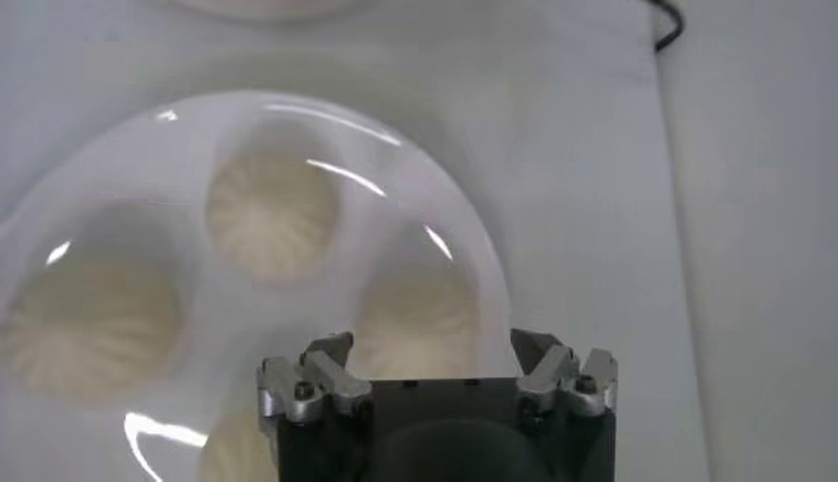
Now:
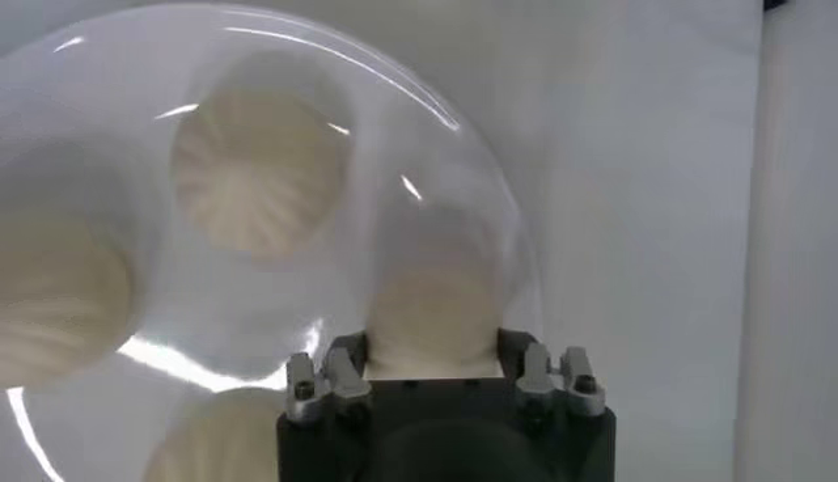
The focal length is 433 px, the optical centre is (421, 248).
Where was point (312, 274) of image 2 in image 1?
[321, 288]
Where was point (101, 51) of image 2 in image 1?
[152, 133]
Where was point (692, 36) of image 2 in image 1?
[602, 76]
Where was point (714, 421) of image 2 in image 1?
[676, 385]
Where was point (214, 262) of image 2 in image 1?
[241, 286]
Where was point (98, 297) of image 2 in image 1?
[156, 316]
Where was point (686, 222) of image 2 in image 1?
[623, 219]
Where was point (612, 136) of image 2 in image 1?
[550, 158]
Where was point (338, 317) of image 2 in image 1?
[345, 322]
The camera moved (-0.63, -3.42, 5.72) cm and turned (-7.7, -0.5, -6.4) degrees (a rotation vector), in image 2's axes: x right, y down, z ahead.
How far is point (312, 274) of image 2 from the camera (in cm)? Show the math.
Match in image 1: (321, 288)
Lens distortion: small
With the camera's turn undone = (321, 288) rotated by (7.7, 0.5, 6.4) degrees = (325, 219)
Disparity in y = 219 - 274 = -55 px
Pixels from centre = 219 - 248 = -29 px
Depth = (focal length * move down - pixels from centre * move ahead) / disparity = (433 * (-3.42) - (-29) * 5.72) / (-55) = (-1480.86 - (-165.88)) / (-55) = -1314.98 / (-55) = 23.9 cm
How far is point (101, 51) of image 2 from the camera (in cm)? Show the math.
Match in image 1: (152, 133)
Lens distortion: small
With the camera's turn undone = (152, 133) rotated by (7.7, 0.5, 6.4) degrees = (162, 38)
Disparity in x = 162 - 101 = 61 px
Pixels from centre = 162 - 421 = -259 px
Depth = (focal length * move right - pixels from centre * move ahead) / disparity = (433 * (-0.63) - (-259) * 5.72) / 61 = (-272.79 - (-1481.48)) / 61 = 1208.69 / 61 = 19.8 cm
